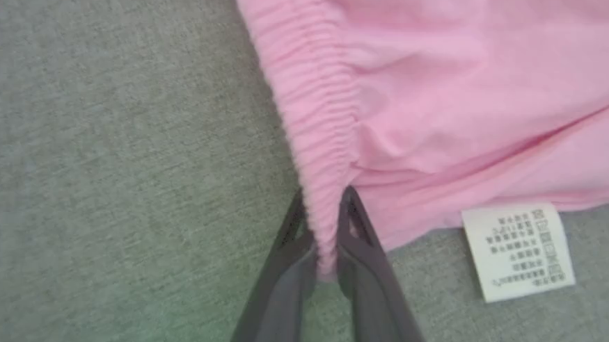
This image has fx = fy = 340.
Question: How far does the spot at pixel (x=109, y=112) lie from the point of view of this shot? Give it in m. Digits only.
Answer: 0.109

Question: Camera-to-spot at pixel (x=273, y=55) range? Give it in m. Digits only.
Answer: 0.099

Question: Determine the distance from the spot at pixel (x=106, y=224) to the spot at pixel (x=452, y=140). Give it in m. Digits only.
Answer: 0.107

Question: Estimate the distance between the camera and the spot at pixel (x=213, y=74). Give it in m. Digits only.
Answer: 0.112

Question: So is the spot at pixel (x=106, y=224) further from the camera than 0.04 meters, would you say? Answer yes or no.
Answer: Yes

